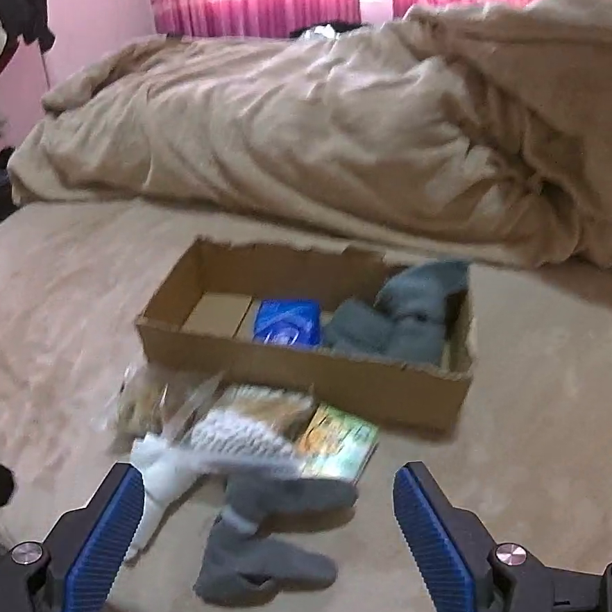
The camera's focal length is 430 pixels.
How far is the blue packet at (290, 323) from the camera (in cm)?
38.4
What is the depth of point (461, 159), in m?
0.421
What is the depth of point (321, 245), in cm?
50.8
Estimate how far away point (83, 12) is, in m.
1.688
